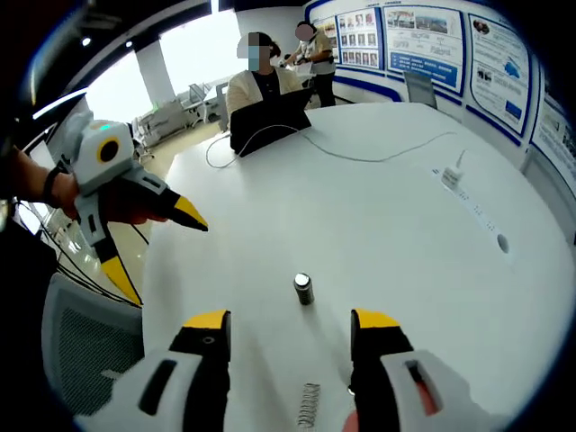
In this photo, of the point at (149,170) and the point at (364,286), the more distant one is the point at (149,170).
In this photo, of the point at (223,248) and the point at (211,317), the more distant one is the point at (223,248).
In this photo, of the point at (433,255) and the point at (149,161), the more distant one is the point at (149,161).
The point at (164,190) has a depth from the camera of 17.5 cm.
Taking depth into account, the point at (149,170) and the point at (211,317) are 330.2 cm apart.
The straight-line distance between the point at (223,248) and the point at (164,190) is 11.8 cm.
